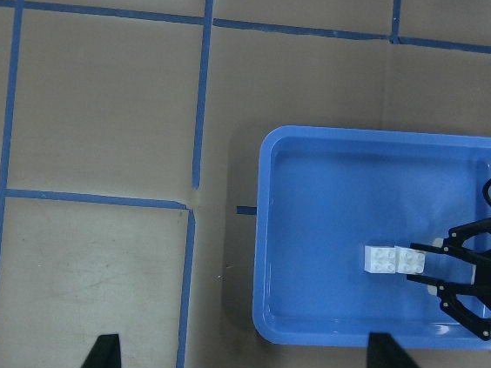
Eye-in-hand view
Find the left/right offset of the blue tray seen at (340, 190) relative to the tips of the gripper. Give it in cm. Should be 15.0 centimetres right.
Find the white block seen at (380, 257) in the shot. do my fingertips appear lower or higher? In the shot, the fingertips appear lower than the white block seen at (380, 257).
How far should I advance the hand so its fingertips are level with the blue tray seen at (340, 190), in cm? The blue tray seen at (340, 190) is 37.4 centimetres ahead.
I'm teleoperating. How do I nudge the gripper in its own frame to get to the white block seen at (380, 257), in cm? The fingertips will meet the white block seen at (380, 257) after a gripper-frame move of 19.2 centimetres right, 6.2 centimetres down and 34.3 centimetres forward.
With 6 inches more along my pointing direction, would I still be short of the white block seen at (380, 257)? Yes
